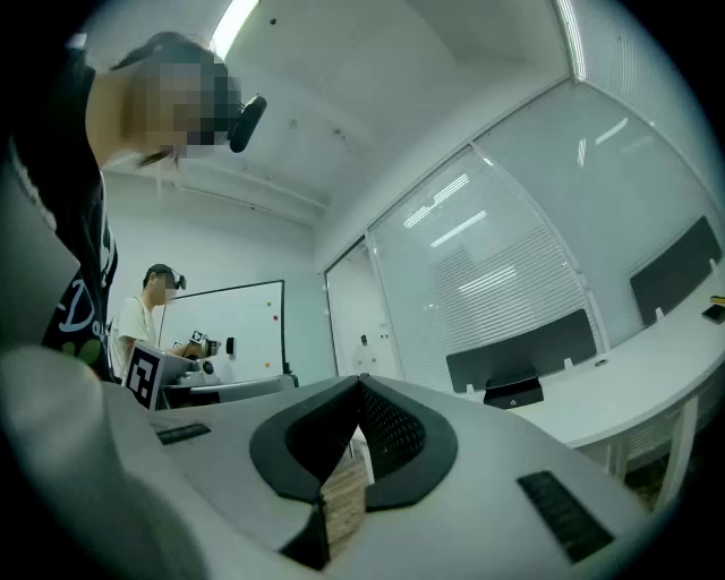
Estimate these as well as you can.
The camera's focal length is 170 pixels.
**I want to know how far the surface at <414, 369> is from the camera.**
Somewhere near 1107 millimeters.

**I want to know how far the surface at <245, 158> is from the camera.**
Somewhere near 1739 millimeters.

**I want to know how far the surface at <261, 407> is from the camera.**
Somewhere near 62 millimeters.

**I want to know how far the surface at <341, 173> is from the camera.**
Somewhere near 2287 millimeters.

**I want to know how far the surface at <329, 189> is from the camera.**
Somewhere near 2481 millimeters.

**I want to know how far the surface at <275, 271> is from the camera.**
Somewhere near 2012 millimeters.

